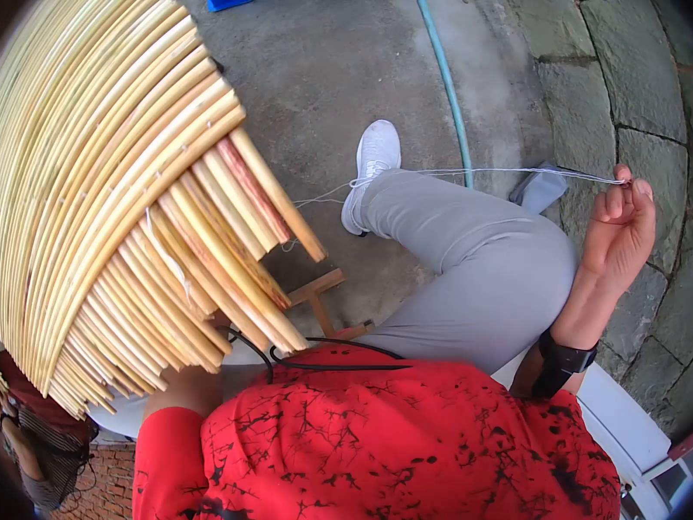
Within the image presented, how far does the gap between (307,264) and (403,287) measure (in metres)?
0.28

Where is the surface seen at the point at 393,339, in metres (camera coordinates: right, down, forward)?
(0.063, 0.107, 0.342)

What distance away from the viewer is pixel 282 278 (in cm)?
63.5

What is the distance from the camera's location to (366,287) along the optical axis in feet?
2.33

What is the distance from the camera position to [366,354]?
327 mm

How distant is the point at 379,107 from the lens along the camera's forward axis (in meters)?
0.53

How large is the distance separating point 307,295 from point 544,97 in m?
0.87

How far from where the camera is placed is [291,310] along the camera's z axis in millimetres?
682

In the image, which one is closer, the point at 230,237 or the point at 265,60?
the point at 230,237

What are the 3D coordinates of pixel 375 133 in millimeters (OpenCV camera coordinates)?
(60, -268, 517)

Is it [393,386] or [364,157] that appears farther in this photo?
[364,157]

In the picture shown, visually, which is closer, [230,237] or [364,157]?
[230,237]

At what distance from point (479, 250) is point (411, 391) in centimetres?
17.0

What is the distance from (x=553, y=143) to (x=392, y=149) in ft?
1.74

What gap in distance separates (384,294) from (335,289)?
0.14 meters

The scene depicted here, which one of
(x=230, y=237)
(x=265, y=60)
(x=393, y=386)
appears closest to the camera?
(x=230, y=237)

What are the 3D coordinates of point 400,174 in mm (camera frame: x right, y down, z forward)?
(90, -143, 422)

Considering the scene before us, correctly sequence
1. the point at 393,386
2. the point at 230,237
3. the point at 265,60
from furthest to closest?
the point at 265,60, the point at 393,386, the point at 230,237

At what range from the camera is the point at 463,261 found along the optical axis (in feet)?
0.96

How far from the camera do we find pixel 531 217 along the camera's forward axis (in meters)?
0.23

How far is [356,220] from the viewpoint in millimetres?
532

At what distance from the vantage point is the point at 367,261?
668mm

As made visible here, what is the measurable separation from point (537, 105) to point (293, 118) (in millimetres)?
670
